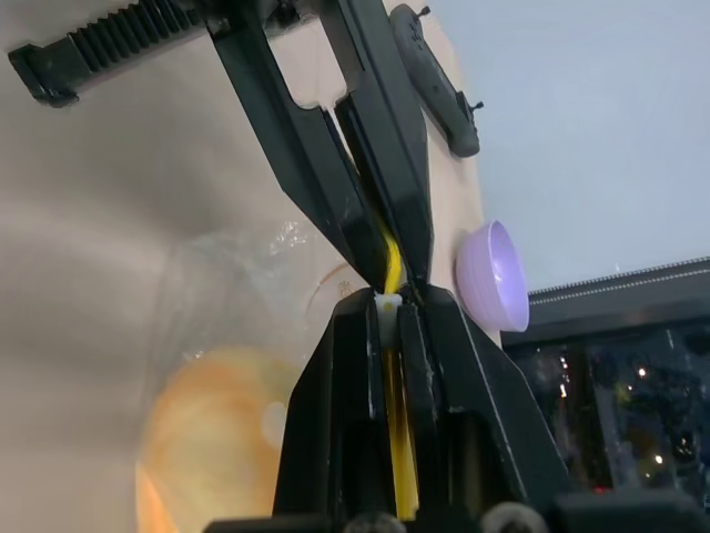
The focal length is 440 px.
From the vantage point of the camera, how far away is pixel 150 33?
0.366 feet

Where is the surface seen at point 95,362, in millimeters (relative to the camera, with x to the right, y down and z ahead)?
(-95, 36, 160)

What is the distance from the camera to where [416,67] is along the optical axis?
489mm

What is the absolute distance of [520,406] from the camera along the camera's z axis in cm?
6.2

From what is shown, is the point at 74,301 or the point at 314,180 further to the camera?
the point at 74,301

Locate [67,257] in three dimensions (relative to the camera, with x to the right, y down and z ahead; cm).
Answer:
(-10.5, -0.3, 16.0)

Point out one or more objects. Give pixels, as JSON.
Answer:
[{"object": "orange snack", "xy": [215, 433]}]

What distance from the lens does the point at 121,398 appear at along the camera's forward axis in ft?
0.536

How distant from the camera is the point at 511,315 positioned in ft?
1.649

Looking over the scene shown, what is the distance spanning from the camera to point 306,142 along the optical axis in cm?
9.2

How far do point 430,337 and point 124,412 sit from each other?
141mm

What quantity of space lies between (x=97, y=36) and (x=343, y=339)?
0.103m

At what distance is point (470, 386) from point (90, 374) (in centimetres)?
14.9

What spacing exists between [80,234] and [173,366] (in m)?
0.064

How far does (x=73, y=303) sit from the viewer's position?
158 mm

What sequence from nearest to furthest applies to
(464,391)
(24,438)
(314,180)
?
(464,391)
(314,180)
(24,438)

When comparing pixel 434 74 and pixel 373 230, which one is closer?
pixel 373 230

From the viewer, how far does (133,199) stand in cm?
18.8
